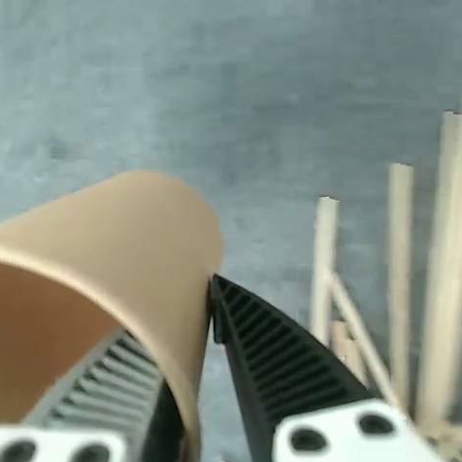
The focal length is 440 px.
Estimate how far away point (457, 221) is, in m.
0.240
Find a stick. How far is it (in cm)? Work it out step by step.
Pixel: (401, 174)
Endpoints: (397, 394), (401, 164)
Span in the image = √((401 − 397)² + (394 − 164)²) = 230 px
Real span ≈ 12.9 cm
Depth = focal length × real span ÷ span in the image = 440 × 12.9 ÷ 230 = 24.7 cm
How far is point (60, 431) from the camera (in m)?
0.075
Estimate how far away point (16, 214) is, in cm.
26.1
